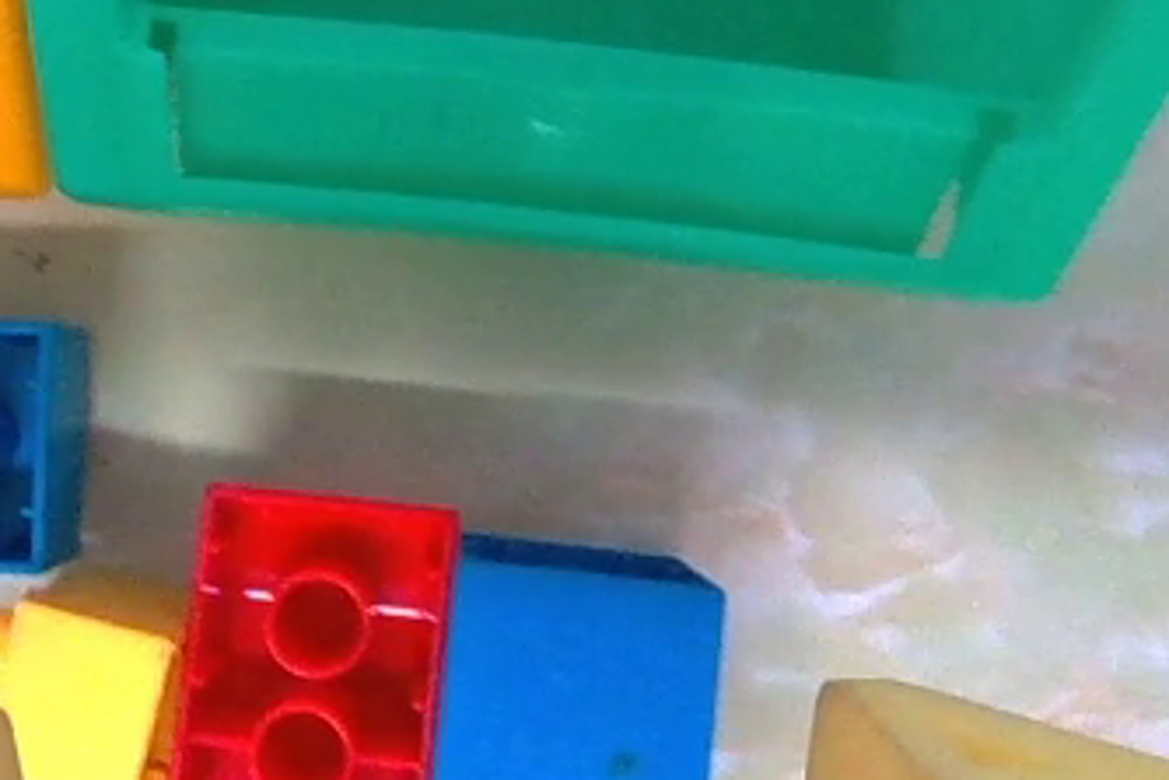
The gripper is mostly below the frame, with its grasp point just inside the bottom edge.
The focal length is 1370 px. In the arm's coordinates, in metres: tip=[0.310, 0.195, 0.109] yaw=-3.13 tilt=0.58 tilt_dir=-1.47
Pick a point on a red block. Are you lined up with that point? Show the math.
Red block: pixel (299, 753)
Where the gripper would land: (443, 621)
Error right in the picture ≈ -0.019 m
Error up in the picture ≈ -0.018 m
Picture right, in the arm's axes = (cos(yaw), sin(yaw)) = (cos(-3.13), sin(-3.13)) = (-1.000, -0.012)
Picture up, in the arm's axes = (-sin(yaw), cos(yaw)) = (0.012, -1.000)
Move = error right * picture right + error up * picture up = -0.019 * (-1.000, -0.012) + (-0.018) * (0.012, -1.000) = (0.019, 0.018) m
Target = tip + move = (0.310, 0.195) + (0.019, 0.018) = (0.329, 0.213) m
Distance to move = sqrt(0.019^2 + 0.018^2) = 0.026 m
Lined up (within 0.02 m)? 0.026 >= 0.02, so no
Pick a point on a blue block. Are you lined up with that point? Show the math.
Blue block: pixel (586, 715)
Where the gripper would land: (443, 621)
Error right in the picture ≈ 0.016 m
Error up in the picture ≈ -0.011 m
Picture right, in the arm's axes = (cos(yaw), sin(yaw)) = (cos(-3.13), sin(-3.13)) = (-1.000, -0.012)
Picture up, in the arm's axes = (-sin(yaw), cos(yaw)) = (0.012, -1.000)
Move = error right * picture right + error up * picture up = 0.016 * (-1.000, -0.012) + (-0.011) * (0.012, -1.000) = (-0.016, 0.011) m
Target = tip + move = (0.310, 0.195) + (-0.016, 0.011) = (0.294, 0.206) m
Distance to move = sqrt((-0.016)^2 + 0.011^2) = 0.019 m
Lined up (within 0.02 m)? 0.019 < 0.02, so yes
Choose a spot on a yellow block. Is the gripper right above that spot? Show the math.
Yellow block: pixel (92, 767)
Where the gripper would land: (443, 621)
Error right in the picture ≈ -0.042 m
Error up in the picture ≈ -0.017 m
Picture right, in the arm's axes = (cos(yaw), sin(yaw)) = (cos(-3.13), sin(-3.13)) = (-1.000, -0.012)
Picture up, in the arm's axes = (-sin(yaw), cos(yaw)) = (0.012, -1.000)
Move = error right * picture right + error up * picture up = -0.042 * (-1.000, -0.012) + (-0.017) * (0.012, -1.000) = (0.042, 0.018) m
Target = tip + move = (0.310, 0.195) + (0.042, 0.018) = (0.352, 0.213) m
Distance to move = sqrt(0.042^2 + 0.018^2) = 0.046 m
Lined up (within 0.02 m)? 0.046 >= 0.02, so no
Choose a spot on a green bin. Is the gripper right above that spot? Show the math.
Green bin: pixel (519, 120)
Where the gripper would land: (443, 621)
Error right in the picture ≈ 0.010 m
Error up in the picture ≈ 0.057 m
Picture right, in the arm's axes = (cos(yaw), sin(yaw)) = (cos(-3.13), sin(-3.13)) = (-1.000, -0.012)
Picture up, in the arm's axes = (-sin(yaw), cos(yaw)) = (0.012, -1.000)
Move = error right * picture right + error up * picture up = 0.010 * (-1.000, -0.012) + 0.057 * (0.012, -1.000) = (-0.009, -0.057) m
Target = tip + move = (0.310, 0.195) + (-0.009, -0.057) = (0.301, 0.138) m
Distance to move = sqrt((-0.009)^2 + (-0.057)^2) = 0.058 m
Lined up (within 0.02 m)? 0.058 >= 0.02, so no
